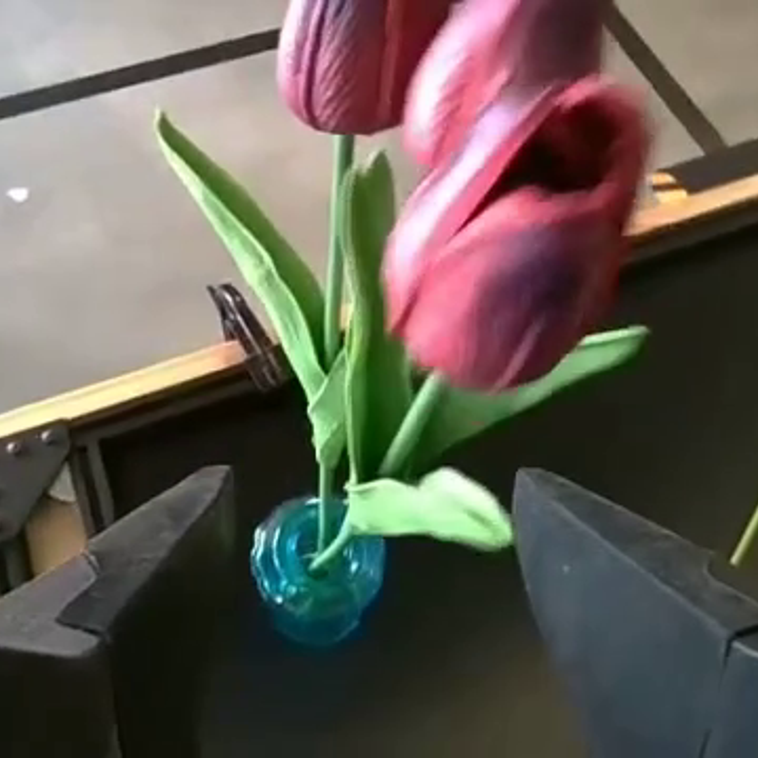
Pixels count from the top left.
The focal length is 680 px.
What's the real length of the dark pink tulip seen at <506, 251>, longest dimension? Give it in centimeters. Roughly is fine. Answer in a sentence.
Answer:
From one end to the other, the dark pink tulip seen at <506, 251> is roughly 5 cm.
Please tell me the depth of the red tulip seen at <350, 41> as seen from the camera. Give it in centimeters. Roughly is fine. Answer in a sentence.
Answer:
In camera coordinates, the red tulip seen at <350, 41> has a depth of 13 cm.
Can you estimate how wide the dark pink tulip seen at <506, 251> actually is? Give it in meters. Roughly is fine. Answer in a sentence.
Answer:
The dark pink tulip seen at <506, 251> has a width of 0.03 m.
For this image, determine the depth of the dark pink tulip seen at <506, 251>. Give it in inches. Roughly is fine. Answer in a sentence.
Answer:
Measured from the camera, the dark pink tulip seen at <506, 251> is 4 in away.
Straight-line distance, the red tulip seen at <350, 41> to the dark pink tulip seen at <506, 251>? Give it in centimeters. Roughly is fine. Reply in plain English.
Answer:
Straight-line distance, the red tulip seen at <350, 41> to the dark pink tulip seen at <506, 251>: 6 cm.
